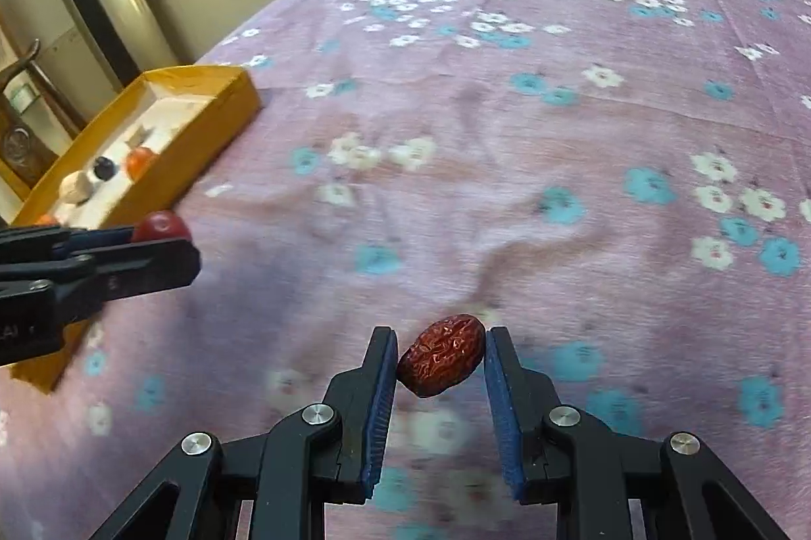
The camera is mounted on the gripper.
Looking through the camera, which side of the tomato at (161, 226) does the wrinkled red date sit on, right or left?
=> Right
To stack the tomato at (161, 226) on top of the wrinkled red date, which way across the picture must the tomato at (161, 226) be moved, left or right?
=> Right
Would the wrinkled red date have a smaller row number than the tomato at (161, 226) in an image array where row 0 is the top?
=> No
